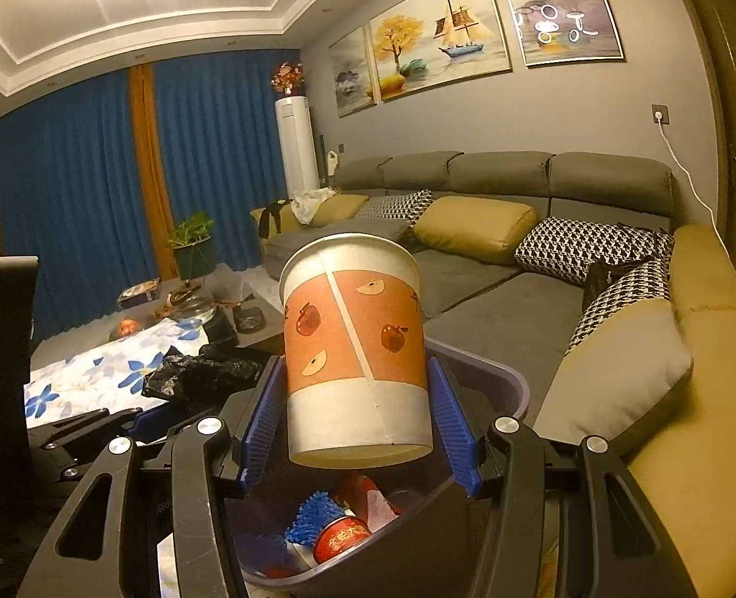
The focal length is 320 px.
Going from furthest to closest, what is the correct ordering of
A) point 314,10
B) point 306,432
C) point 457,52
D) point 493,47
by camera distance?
point 314,10 → point 457,52 → point 493,47 → point 306,432

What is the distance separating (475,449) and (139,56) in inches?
140.29

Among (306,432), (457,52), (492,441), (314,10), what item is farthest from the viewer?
(314,10)

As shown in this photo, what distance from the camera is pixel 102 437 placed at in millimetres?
119

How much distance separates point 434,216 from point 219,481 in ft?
5.609

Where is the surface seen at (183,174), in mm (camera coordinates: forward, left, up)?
(2600, 1794, 1205)

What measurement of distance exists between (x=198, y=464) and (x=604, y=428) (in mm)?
406

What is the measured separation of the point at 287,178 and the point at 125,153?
1738 millimetres

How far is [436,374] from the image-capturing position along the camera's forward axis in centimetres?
10.6

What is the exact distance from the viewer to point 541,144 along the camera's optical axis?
1.413 metres

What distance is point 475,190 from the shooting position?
1673 mm

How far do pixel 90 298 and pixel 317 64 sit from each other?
333.3cm

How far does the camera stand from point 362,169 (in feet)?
8.239

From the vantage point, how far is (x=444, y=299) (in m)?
1.167

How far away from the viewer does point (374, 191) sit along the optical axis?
2451 mm

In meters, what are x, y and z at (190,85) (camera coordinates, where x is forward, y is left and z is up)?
(2.341, 1.766, 2.129)

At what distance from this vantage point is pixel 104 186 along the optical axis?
213.3 centimetres

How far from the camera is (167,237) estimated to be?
2.669 metres

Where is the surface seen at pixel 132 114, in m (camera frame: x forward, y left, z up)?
(2.087, 2.252, 1.749)

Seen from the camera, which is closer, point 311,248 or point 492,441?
point 492,441

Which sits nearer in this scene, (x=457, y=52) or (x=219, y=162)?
(x=457, y=52)

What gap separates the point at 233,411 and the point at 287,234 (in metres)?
2.554

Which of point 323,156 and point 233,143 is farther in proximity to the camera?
point 323,156
